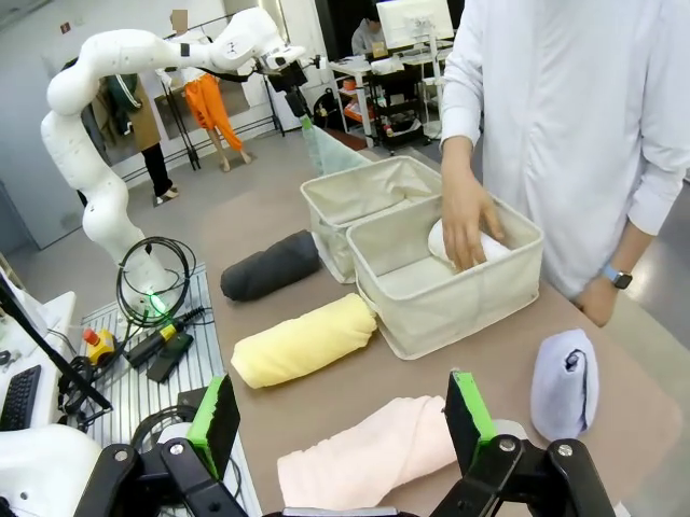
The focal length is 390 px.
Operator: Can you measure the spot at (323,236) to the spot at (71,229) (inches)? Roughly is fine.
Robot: I'd say 155 in.
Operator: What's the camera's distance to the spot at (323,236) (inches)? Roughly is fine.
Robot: Looks like 31 in.
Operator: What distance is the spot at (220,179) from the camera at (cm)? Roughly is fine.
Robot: It's roughly 350 cm from the lens.
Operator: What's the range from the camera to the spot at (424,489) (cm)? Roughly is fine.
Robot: Approximately 44 cm.
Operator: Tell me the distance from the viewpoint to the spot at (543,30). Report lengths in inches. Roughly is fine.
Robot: Depth: 19 in.
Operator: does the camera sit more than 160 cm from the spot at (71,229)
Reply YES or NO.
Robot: YES
